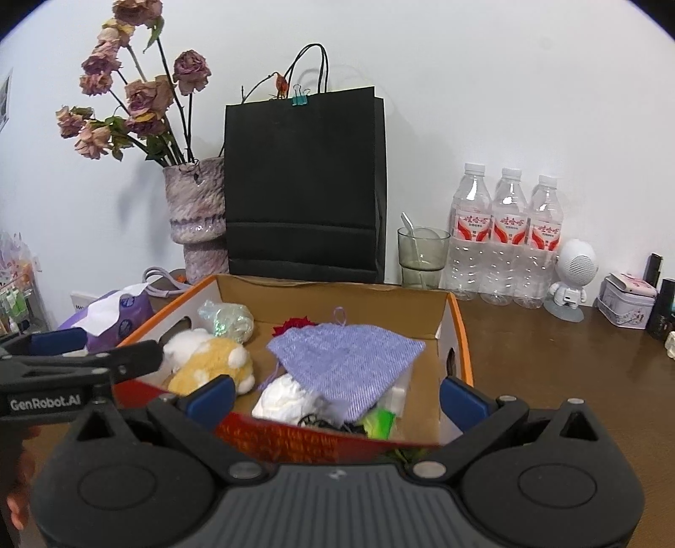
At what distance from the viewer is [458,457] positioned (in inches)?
2.38

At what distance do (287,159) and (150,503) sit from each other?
46.1 centimetres

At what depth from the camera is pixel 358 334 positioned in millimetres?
308

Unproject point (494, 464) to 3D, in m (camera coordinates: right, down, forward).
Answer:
(0.032, 0.034, 0.053)

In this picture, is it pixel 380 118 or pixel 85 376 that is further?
pixel 380 118

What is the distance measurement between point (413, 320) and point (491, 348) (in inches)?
4.56

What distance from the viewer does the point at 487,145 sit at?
42.2 cm

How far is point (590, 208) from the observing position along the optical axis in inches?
15.88

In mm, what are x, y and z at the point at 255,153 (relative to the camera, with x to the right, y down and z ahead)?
(-127, -232, 432)

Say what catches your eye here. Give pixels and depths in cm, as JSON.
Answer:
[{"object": "cardboard box", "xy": [458, 333], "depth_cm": 29.0}]

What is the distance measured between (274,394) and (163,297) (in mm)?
389

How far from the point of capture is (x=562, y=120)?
0.355m

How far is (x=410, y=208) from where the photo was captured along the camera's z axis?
0.512 m

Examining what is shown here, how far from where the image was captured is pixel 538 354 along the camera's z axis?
35.8cm

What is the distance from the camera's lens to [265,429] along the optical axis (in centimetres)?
20.2

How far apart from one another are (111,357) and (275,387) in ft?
0.562

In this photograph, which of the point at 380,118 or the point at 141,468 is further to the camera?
the point at 380,118

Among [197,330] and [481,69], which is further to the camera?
[481,69]
